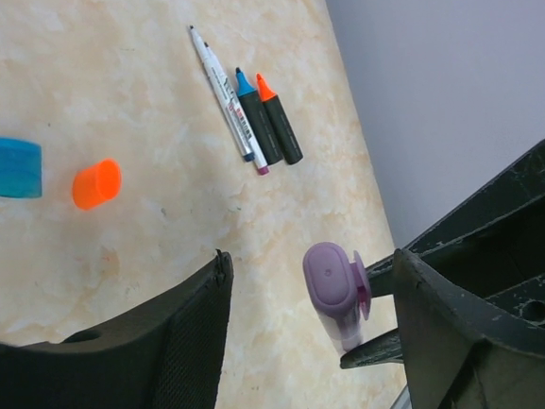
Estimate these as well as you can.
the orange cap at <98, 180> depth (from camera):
244 mm
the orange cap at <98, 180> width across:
23 mm
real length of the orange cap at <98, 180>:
34 mm
